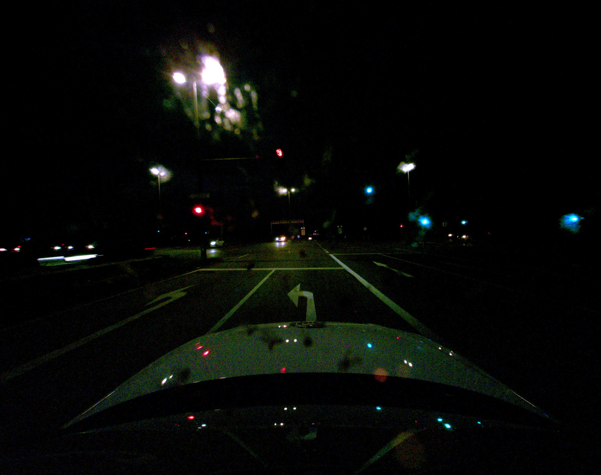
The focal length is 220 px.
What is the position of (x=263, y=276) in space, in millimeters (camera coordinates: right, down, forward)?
(-1595, 1551, 8702)

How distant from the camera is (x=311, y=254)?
18.2m

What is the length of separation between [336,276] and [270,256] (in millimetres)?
9581

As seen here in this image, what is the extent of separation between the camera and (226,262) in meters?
13.6

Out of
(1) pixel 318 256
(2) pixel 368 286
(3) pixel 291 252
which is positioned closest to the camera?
(2) pixel 368 286

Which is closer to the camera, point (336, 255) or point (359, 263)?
point (359, 263)

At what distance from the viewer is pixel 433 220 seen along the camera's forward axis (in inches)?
2223

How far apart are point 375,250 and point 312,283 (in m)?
15.0

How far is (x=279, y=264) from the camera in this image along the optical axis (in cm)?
1232

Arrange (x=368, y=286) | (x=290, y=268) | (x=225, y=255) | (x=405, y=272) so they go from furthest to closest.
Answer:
(x=225, y=255)
(x=290, y=268)
(x=405, y=272)
(x=368, y=286)

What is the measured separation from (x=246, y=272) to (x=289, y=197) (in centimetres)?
4001

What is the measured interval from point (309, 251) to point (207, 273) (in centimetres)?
1341

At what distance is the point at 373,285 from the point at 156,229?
3549cm

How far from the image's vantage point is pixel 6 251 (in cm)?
2425

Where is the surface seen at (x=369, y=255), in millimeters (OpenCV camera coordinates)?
(4767, 1388, 16681)

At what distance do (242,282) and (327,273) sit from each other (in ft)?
11.1

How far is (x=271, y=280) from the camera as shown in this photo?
25.7 feet

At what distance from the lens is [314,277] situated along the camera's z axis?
819 centimetres

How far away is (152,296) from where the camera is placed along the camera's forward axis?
606 cm

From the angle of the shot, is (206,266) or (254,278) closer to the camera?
(254,278)

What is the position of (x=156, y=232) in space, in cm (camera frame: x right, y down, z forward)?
(-2189, -47, 3320)

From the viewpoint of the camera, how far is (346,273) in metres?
8.90

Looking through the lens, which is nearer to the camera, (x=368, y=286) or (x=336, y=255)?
(x=368, y=286)
